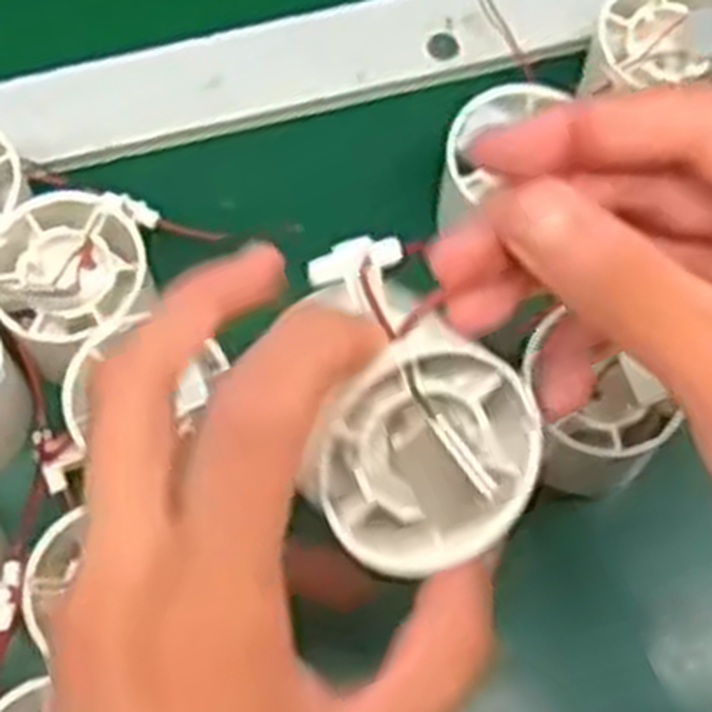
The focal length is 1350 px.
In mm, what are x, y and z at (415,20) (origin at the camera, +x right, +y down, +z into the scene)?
(24, -136, 539)

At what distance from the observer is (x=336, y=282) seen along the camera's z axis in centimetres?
31.3

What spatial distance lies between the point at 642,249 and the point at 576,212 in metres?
0.016

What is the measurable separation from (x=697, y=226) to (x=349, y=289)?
82 millimetres

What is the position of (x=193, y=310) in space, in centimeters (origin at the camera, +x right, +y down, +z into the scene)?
(-3.8, -1.1, 31.7)

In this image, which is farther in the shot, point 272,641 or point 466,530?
point 466,530

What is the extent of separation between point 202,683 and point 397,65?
325mm

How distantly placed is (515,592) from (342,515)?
1.245 feet

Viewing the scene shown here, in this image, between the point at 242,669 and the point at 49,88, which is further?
the point at 49,88

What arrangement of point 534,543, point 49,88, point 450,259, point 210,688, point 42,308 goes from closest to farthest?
point 210,688, point 450,259, point 42,308, point 49,88, point 534,543

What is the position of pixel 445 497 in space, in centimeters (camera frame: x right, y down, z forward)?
(2.1, 3.3, 32.2)

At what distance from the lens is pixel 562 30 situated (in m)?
0.518

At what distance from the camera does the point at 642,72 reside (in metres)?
0.488

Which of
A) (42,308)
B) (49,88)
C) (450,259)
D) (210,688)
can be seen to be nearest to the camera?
(210,688)

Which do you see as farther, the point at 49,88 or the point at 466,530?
the point at 49,88

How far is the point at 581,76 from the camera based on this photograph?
0.515m

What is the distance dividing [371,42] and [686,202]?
0.254 m

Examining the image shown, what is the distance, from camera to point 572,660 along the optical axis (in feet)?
2.169

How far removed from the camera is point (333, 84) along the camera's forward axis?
528 mm

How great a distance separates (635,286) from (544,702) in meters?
0.424

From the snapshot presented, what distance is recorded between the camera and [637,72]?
1.584 ft

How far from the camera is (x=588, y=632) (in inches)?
25.90

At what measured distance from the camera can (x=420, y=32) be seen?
537mm
